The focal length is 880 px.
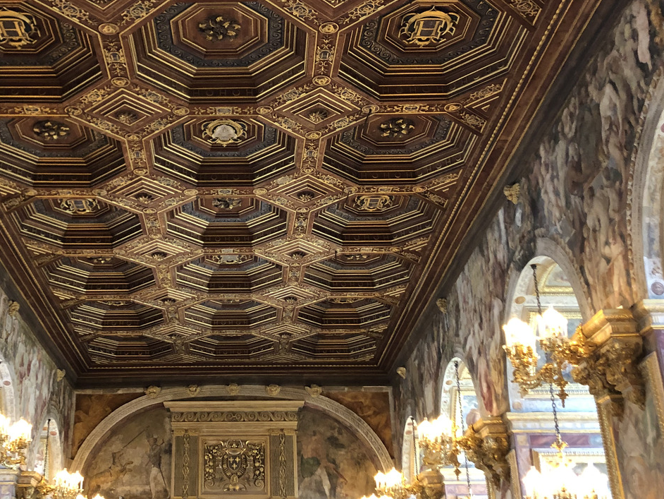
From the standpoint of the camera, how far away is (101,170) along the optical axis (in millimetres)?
13608

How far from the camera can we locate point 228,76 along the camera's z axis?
1159 cm

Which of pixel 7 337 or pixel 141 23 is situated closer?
pixel 141 23

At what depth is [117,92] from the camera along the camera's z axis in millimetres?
11461

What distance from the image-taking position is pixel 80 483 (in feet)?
64.1

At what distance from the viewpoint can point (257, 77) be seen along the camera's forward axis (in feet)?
38.1

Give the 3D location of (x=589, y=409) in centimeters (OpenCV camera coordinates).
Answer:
(393, 243, 1409)

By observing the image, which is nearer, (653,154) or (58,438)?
(653,154)

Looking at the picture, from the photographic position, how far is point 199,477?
23.7m

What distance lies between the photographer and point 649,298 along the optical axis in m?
8.93

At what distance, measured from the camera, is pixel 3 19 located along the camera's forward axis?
10.0 m

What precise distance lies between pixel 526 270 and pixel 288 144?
12.9ft

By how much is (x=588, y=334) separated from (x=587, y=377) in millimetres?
474

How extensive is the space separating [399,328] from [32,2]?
13.7 metres

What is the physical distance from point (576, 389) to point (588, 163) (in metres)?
5.13

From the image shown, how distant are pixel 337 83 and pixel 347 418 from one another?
14873 millimetres

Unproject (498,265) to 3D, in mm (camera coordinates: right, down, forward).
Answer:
(2565, 228, 13961)

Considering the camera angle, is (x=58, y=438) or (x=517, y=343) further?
(x=58, y=438)

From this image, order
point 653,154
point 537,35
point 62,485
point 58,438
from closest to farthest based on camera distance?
point 653,154
point 537,35
point 62,485
point 58,438

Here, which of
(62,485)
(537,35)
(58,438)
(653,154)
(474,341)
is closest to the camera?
(653,154)

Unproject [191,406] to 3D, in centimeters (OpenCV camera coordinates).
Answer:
(-390, 434, 2424)

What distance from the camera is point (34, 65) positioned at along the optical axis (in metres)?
11.1

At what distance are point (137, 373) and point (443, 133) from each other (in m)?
14.0
